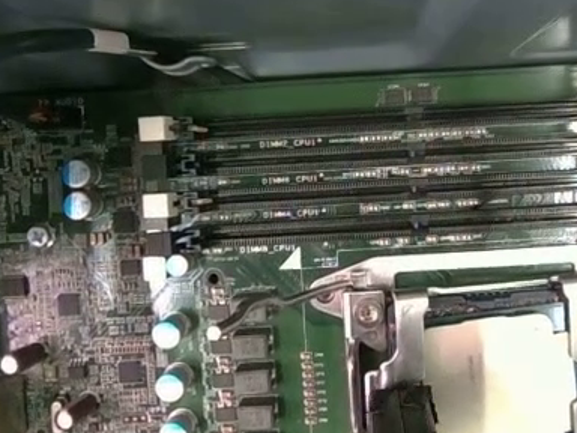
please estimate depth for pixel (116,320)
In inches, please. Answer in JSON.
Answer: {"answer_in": 7.3}
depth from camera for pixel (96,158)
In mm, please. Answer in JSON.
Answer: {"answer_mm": 181}
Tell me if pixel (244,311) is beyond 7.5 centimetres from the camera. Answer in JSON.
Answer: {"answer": true}
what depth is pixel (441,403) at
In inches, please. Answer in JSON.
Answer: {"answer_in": 6.6}
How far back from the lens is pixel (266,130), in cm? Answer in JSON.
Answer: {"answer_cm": 17.3}
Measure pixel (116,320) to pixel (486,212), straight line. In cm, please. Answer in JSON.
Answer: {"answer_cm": 11.3}
